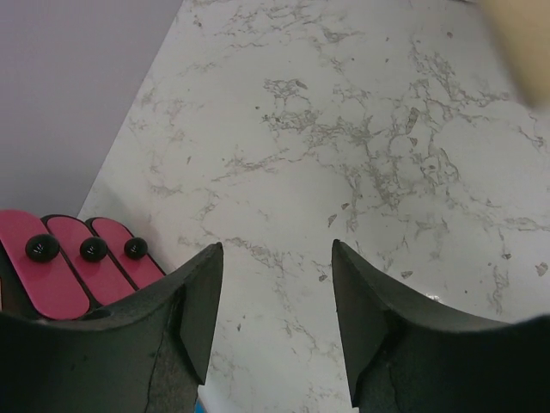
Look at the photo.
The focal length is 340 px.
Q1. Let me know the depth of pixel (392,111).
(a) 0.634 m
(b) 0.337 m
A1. (b)

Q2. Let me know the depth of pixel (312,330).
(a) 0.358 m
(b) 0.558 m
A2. (a)

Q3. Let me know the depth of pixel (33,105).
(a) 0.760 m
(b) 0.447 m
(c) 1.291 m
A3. (b)

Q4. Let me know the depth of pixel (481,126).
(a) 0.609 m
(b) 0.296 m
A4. (b)

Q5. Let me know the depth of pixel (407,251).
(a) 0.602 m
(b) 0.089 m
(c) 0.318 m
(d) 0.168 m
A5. (c)

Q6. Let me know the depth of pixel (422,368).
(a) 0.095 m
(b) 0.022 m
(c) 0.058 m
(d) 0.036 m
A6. (c)

